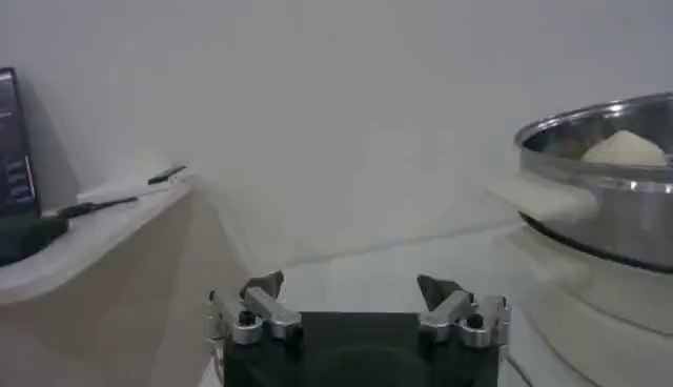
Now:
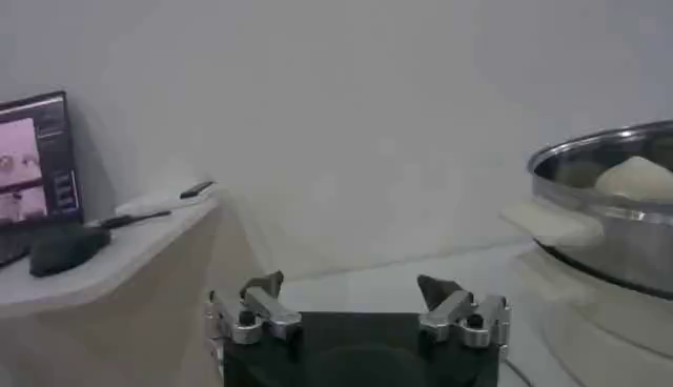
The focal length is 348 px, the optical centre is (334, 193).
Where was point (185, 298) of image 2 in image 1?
[159, 290]
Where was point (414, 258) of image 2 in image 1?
[401, 241]
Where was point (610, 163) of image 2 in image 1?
[598, 138]
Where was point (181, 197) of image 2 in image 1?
[149, 182]
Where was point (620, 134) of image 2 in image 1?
[609, 108]
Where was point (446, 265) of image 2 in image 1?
[429, 248]
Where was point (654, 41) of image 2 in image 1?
[638, 15]
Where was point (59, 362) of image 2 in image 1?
[24, 362]
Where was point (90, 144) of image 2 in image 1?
[47, 127]
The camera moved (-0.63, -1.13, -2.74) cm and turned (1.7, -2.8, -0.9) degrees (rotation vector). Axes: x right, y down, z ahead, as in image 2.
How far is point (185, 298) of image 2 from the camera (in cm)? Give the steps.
Match in image 1: (159, 290)
Lens distortion: small
Without the rotation = (159, 290) rotated by (-1.7, 2.8, 0.9) degrees = (177, 296)
Shift in x = 177 − 185 = -8 px, too small to triangulate
Estimated depth ≈ 76.8 cm
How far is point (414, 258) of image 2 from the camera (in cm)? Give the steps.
Match in image 1: (401, 241)
Lens distortion: small
Without the rotation = (401, 241) rotated by (-1.7, 2.8, 0.9) degrees = (418, 253)
Shift in y = 253 − 258 = -5 px, too small to triangulate
Estimated depth ≈ 68.3 cm
